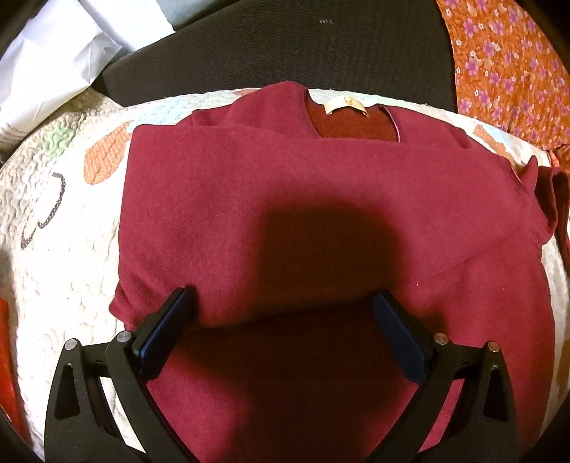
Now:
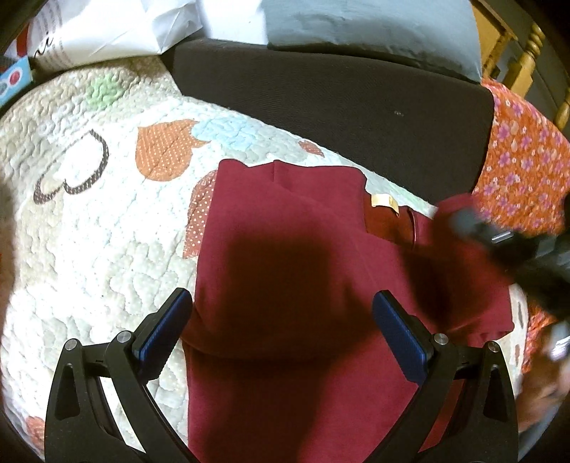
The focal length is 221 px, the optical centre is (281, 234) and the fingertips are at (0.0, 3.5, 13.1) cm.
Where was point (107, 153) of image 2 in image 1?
[64, 182]
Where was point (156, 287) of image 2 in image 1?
[101, 273]
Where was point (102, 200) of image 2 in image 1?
[63, 219]
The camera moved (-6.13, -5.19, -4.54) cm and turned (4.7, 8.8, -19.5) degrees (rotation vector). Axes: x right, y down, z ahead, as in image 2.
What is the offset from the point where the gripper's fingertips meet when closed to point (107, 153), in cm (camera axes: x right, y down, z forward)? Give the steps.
Same point in image 1: (64, 182)
Lens distortion: too large to triangulate
Depth ≈ 18.0 cm
Right of the camera ≈ -19.8 cm
Down from the camera ≈ -9.2 cm
From the fingertips = (right, down, depth) - fingertips = (-19.8, -9.2, 18.0) - (0.0, 3.5, 13.1) = (-19.8, -12.7, 4.9) cm
Between the fingers? no
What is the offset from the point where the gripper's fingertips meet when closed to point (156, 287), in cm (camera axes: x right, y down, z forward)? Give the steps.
Same point in image 1: (101, 273)
Lens distortion: too large to triangulate
Depth ≈ 14.6 cm
Right of the camera ≈ -9.6 cm
Down from the camera ≈ 4.0 cm
From the fingertips = (right, down, depth) - fingertips = (-9.6, 4.0, 14.6) - (0.0, 3.5, 13.1) = (-9.6, 0.5, 1.5) cm
Between the fingers? no
